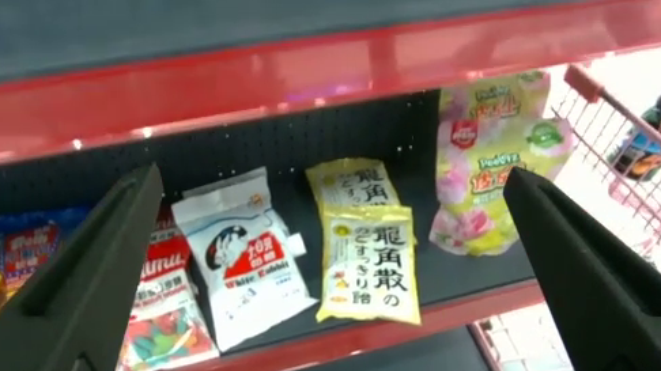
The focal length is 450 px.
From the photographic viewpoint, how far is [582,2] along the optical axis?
11.69 inches

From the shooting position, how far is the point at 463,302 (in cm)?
61.3

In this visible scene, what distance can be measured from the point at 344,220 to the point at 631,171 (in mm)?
403

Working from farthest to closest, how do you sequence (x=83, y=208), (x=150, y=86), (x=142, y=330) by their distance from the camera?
(x=83, y=208) → (x=142, y=330) → (x=150, y=86)

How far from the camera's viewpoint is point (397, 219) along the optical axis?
67.2cm

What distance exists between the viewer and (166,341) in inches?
20.69

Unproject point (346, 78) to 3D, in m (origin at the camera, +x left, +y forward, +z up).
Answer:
(-0.009, 0.266, 0.063)

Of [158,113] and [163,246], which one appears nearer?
[158,113]

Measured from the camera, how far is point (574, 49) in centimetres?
30.6

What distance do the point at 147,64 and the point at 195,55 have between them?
0.026m

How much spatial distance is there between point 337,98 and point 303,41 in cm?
3.8

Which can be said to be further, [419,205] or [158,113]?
[419,205]

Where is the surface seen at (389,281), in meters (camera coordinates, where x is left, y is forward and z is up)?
(-0.077, 0.592, -0.129)

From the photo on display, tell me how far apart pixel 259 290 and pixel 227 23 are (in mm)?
389

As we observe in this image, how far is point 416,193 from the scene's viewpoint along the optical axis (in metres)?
0.738

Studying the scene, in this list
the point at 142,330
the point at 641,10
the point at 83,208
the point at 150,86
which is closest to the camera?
the point at 150,86

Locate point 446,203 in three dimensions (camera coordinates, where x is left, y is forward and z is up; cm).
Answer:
(-15.5, 61.1, -2.5)

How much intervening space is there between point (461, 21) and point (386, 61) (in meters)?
0.052

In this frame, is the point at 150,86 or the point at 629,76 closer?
the point at 150,86

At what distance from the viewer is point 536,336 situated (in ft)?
3.627

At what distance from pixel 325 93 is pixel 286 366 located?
0.414 meters

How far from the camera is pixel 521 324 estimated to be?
3.658ft

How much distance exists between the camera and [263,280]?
1.883ft
